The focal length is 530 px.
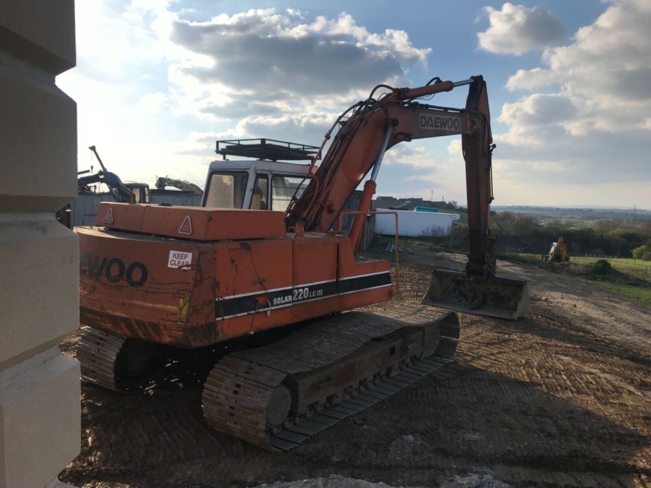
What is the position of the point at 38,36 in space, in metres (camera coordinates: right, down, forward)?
(-0.68, -0.49, 1.26)

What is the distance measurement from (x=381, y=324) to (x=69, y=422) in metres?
5.21

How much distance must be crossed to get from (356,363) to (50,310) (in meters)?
4.87

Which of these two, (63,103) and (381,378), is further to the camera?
(381,378)

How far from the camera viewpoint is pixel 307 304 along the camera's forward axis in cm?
558

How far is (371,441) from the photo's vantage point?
5070 mm

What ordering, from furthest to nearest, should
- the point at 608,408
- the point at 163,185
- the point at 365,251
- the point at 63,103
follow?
1. the point at 163,185
2. the point at 365,251
3. the point at 608,408
4. the point at 63,103

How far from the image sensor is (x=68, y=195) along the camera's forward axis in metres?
1.40

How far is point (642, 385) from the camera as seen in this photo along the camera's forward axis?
284 inches

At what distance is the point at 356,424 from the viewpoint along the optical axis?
5.43 meters

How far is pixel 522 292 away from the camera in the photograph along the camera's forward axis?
10039mm

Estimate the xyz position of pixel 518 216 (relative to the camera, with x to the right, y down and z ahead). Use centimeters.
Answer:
(1473, -213, 4050)

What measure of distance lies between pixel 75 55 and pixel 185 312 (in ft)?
10.3

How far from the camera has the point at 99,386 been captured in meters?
5.99

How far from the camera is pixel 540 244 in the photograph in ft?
120

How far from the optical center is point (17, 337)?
1.24 metres

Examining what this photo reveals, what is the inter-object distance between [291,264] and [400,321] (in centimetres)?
220

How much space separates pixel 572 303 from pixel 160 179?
2059cm

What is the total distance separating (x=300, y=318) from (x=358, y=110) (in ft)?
10.5

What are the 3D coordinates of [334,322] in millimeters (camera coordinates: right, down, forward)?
(101, 920, 6199)

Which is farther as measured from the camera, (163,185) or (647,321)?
(163,185)

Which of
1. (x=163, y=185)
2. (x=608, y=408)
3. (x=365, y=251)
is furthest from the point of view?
(x=163, y=185)

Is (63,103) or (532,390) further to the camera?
(532,390)
